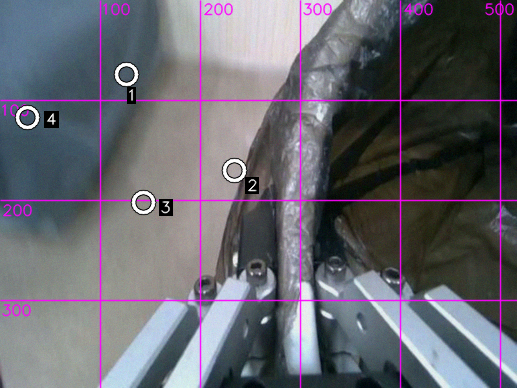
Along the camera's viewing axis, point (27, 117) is 434 millimetres out.
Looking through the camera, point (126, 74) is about 733 millimetres away.
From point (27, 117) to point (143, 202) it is 296 millimetres.
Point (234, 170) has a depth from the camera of 788 millimetres.
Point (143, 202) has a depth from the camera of 696 millimetres.
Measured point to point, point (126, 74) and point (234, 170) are 357 millimetres apart.
